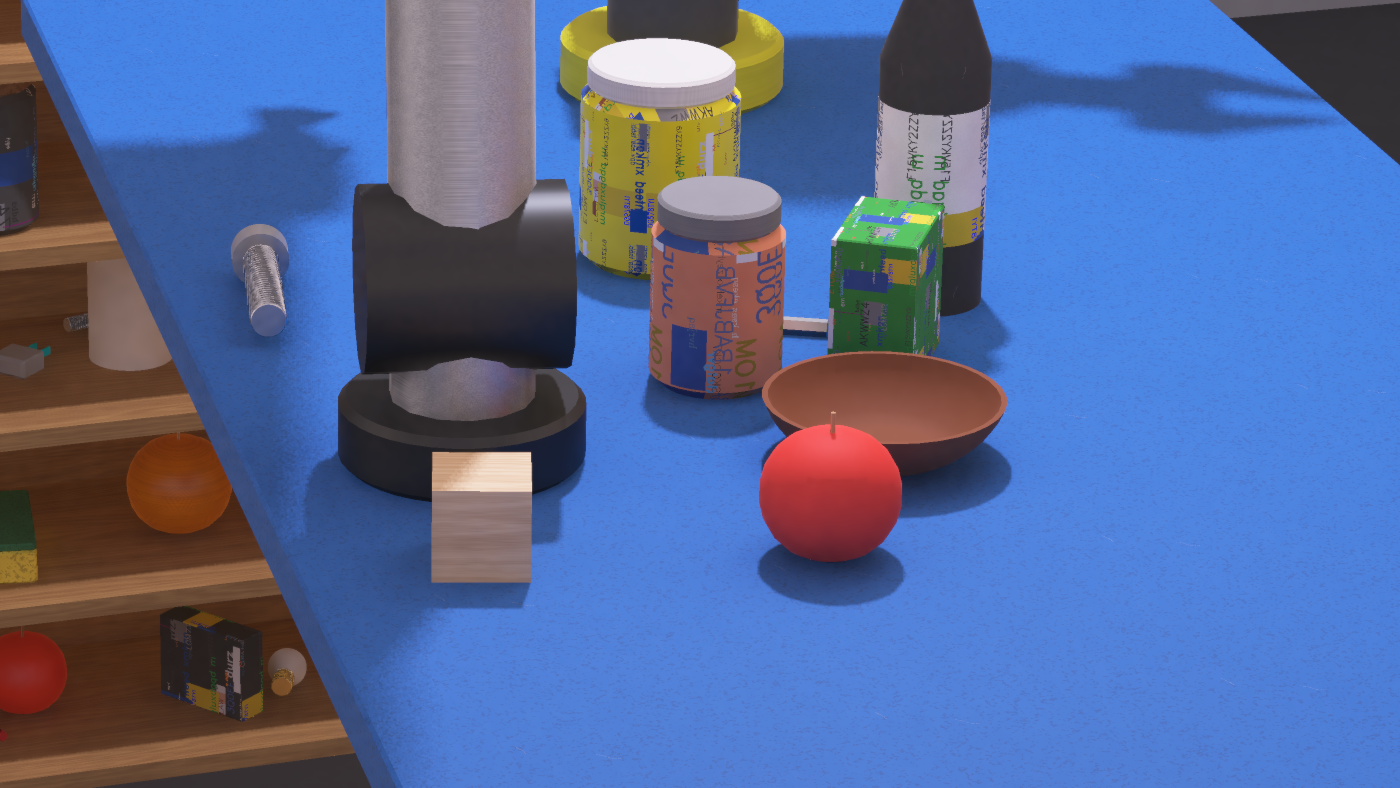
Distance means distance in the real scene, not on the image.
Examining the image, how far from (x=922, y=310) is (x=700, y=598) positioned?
310mm

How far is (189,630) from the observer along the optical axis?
13.401 ft

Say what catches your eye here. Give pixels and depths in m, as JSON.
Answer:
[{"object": "bowl", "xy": [891, 403], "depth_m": 2.636}, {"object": "box", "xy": [886, 278], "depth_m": 2.661}]

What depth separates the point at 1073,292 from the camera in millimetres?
2820

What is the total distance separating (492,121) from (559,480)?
18.5 centimetres

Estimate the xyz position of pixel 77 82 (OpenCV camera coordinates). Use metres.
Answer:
(-0.376, -0.188, 3.109)

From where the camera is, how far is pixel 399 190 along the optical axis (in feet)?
8.260

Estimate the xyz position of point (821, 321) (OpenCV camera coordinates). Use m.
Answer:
(0.065, -0.039, 2.747)

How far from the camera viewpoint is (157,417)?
3905 mm

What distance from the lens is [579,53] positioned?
3081mm

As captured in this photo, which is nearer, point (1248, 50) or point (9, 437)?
point (1248, 50)

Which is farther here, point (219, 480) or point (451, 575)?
point (219, 480)

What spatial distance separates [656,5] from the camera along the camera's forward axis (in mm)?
3069

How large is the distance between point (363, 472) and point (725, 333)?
0.712 ft

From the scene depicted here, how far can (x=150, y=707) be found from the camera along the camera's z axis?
13.459ft

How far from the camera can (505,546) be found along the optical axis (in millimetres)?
2437

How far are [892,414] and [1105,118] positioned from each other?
1.686 feet

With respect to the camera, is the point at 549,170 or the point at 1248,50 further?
the point at 1248,50
